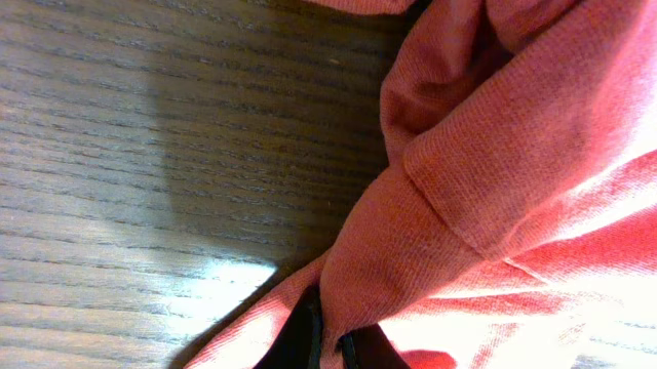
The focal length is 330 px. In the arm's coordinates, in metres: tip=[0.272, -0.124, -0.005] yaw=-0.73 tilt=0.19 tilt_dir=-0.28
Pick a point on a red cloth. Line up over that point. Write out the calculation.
Red cloth: pixel (494, 250)
Going straight down, the gripper lands at: (323, 285)
Gap right in the picture ≈ 0.040 m
Gap up in the picture ≈ 0.021 m
Picture right, in the arm's axes = (cos(yaw), sin(yaw)) = (cos(-0.73), sin(-0.73)) = (0.745, -0.667)
Picture up, in the arm's axes = (-sin(yaw), cos(yaw)) = (0.667, 0.745)
Move = gap right * picture right + gap up * picture up = 0.040 * (0.745, -0.667) + 0.021 * (0.667, 0.745) = (0.044, -0.011) m
Goal = tip + move = (0.272, -0.124) + (0.044, -0.011) = (0.316, -0.135) m
Distance to move = sqrt(0.044^2 + (-0.011)^2) = 0.045 m
Lined up before moving (within 0.02 m)? 0.045 >= 0.02, so no
